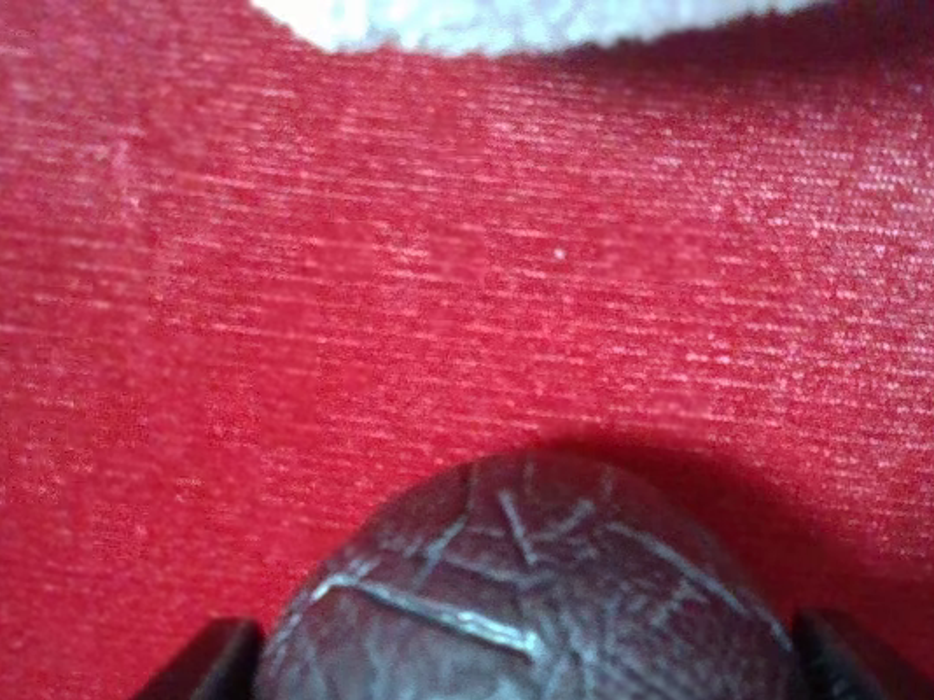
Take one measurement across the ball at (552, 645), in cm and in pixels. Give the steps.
Real span ~ 4.7 cm
Edge pixels: (266, 645), (791, 645)
Span in the image = 791 - 266 = 525 px
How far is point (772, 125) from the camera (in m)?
0.112
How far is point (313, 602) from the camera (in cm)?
9.3
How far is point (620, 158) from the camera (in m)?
0.115
